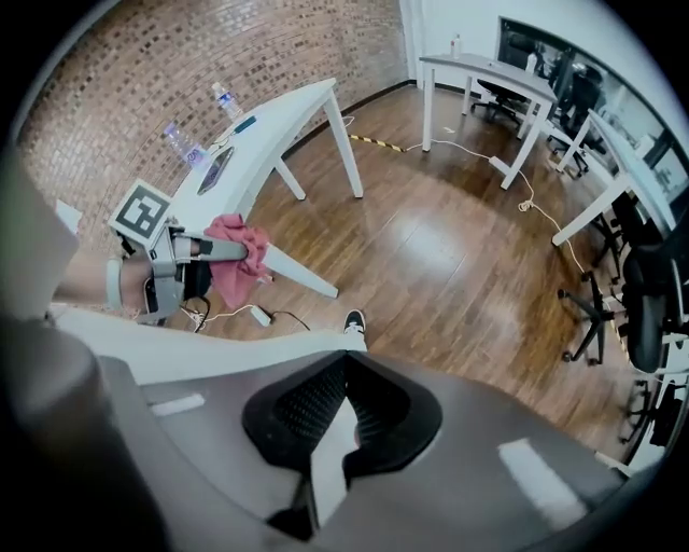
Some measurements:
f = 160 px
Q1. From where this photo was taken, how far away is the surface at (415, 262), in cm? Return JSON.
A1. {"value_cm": 88.6}

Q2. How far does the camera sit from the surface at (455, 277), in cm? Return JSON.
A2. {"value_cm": 80.3}

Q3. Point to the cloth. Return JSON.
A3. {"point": [236, 268]}

